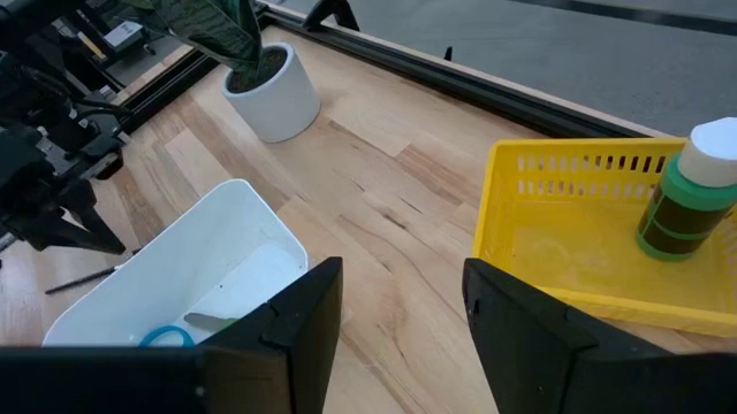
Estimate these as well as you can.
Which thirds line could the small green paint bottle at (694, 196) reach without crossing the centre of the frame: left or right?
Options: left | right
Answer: right
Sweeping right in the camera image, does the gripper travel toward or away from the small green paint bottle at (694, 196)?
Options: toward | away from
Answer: toward
